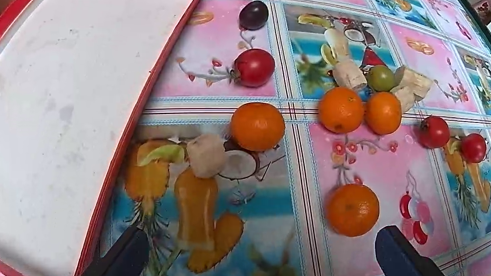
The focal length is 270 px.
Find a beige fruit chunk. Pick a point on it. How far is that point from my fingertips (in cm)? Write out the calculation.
Where the fingertips would meet: at (260, 220), depth ~ 13.1 cm
Beige fruit chunk: at (205, 150), depth ~ 16.3 cm
Forward = object depth - fingertip depth = 16.3 - 13.1 = 3.2 cm
Right of the fingertips ~ -3.4 cm
Down from the fingertips ~ -3.5 cm
Distance = sqrt(forward**2 + right**2 + down**2) = sqrt(3.2**2 + (-3.4)**2 + (-3.5)**2) = 5.8 cm
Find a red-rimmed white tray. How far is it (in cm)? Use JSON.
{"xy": [30, 136], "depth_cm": 15.2}
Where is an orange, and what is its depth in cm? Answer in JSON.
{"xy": [351, 205], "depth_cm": 16.2}
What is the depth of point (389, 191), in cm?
20.2
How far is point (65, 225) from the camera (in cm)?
14.0
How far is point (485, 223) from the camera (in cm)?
20.8
